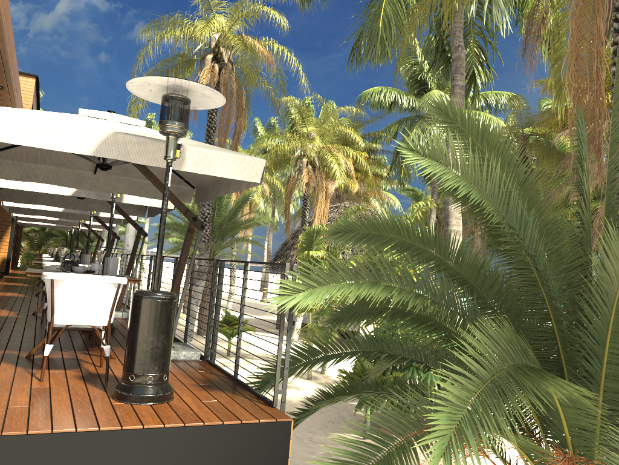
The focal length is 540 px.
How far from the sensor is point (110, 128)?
168 inches

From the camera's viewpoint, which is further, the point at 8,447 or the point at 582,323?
the point at 582,323

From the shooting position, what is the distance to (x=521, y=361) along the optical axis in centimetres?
299

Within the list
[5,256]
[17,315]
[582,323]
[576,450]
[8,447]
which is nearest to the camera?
[8,447]

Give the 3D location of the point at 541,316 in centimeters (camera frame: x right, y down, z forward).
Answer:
(184, 75, 425)

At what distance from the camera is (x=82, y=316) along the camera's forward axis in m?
4.01

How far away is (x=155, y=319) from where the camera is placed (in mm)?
3568

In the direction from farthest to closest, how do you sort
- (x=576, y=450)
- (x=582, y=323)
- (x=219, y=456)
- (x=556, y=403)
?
(x=582, y=323)
(x=576, y=450)
(x=556, y=403)
(x=219, y=456)

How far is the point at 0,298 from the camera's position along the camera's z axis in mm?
9550

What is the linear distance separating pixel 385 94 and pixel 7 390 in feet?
86.9

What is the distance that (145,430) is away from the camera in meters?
3.05

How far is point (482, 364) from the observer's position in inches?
104

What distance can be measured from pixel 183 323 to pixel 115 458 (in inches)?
852

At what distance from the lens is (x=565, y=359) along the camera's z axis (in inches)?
157

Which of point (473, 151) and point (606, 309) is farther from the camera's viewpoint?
point (473, 151)

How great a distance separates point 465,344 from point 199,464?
173 cm

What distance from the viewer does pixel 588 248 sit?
4.40 metres

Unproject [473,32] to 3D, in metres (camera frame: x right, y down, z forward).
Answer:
(4.27, -4.93, 13.94)

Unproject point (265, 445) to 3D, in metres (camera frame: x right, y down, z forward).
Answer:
(-0.28, 1.40, 3.37)

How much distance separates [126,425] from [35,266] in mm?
31057

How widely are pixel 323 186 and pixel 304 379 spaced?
9.48 metres

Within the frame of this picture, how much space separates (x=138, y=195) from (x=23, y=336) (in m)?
1.97

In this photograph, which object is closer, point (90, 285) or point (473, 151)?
point (90, 285)
